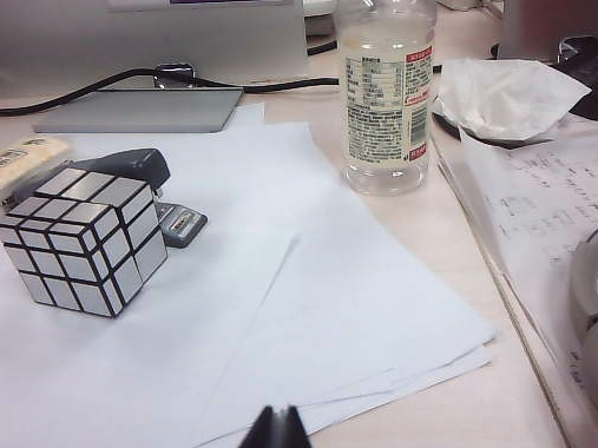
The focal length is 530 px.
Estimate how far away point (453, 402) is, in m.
0.246
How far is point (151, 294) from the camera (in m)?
0.315
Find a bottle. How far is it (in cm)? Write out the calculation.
Position in the image: (386, 12)
Edge pixels: (341, 58), (431, 58)
Span in the image = 431 − 341 = 90 px
Real span ≈ 5.7 cm
Distance = focal length × real span / span in the image = 530 × 5.7 / 90 = 33.6 cm
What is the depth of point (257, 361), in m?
0.270
